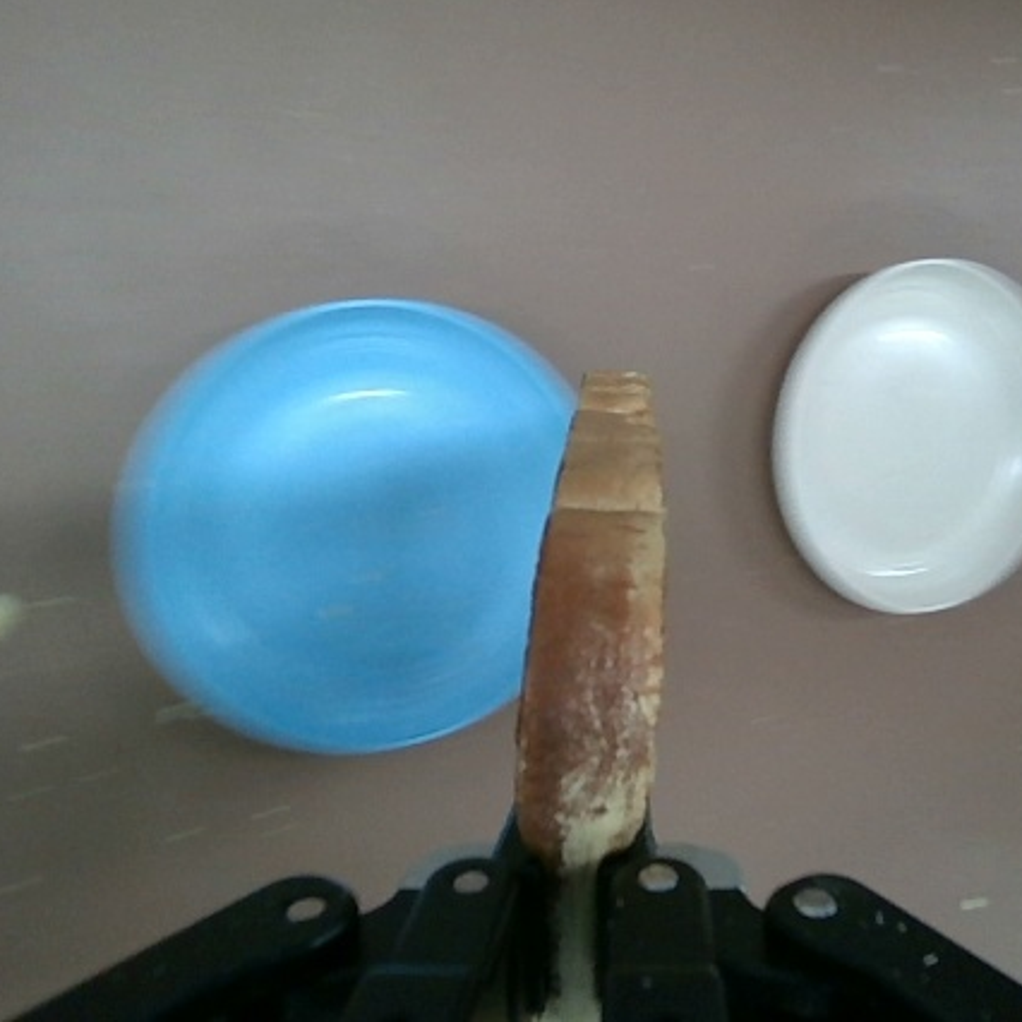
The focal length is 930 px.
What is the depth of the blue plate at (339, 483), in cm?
40.4
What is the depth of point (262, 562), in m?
0.401
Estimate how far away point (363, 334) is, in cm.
40.2
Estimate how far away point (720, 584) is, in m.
0.507
